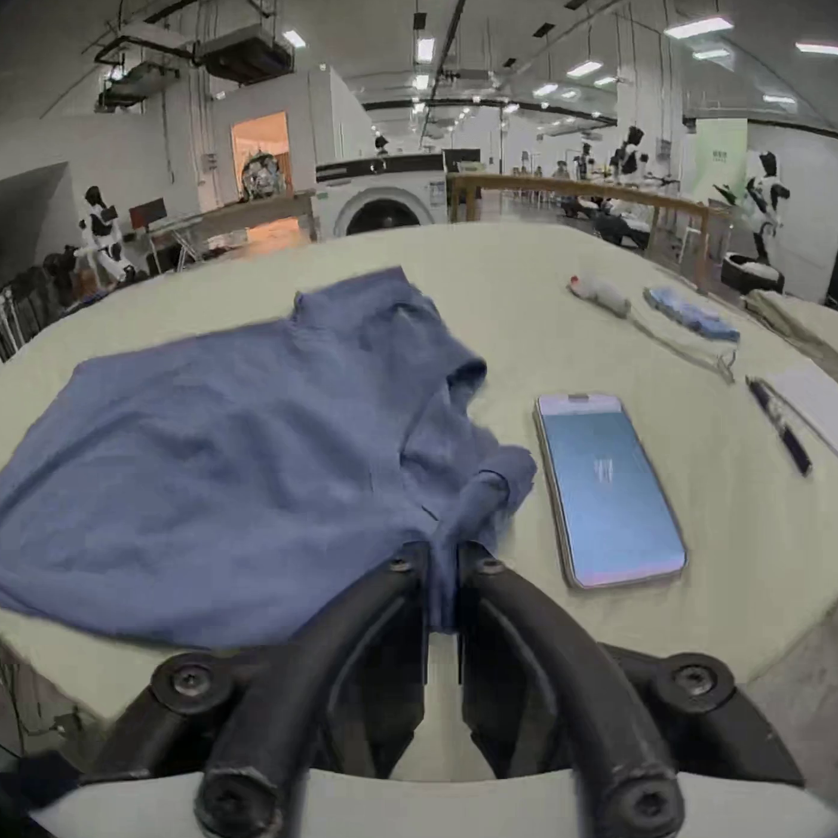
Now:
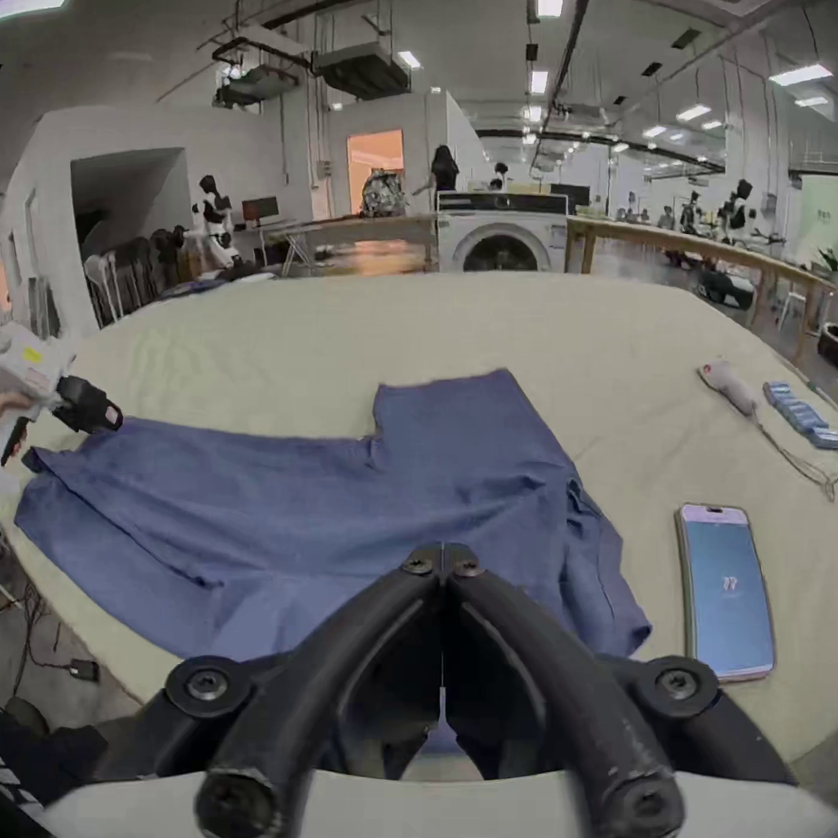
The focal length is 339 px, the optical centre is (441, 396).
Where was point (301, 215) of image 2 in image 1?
[187, 212]
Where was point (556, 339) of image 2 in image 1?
[419, 277]
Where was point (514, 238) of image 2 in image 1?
[395, 201]
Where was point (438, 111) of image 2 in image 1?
[322, 88]
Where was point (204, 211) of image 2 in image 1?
[92, 225]
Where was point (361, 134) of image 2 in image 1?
[245, 121]
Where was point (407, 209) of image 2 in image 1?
[285, 188]
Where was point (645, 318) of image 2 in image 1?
[518, 250]
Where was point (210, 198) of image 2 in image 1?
[96, 210]
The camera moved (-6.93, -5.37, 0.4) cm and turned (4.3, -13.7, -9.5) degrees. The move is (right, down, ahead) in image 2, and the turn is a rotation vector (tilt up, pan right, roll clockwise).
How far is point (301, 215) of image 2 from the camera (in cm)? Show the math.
Same point in image 1: (187, 212)
Lens distortion: too large to triangulate
Depth by eye ≈ 545.0 cm
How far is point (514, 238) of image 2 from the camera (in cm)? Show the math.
Same point in image 1: (395, 201)
Lens distortion: too large to triangulate
Depth by eye ≈ 142.9 cm
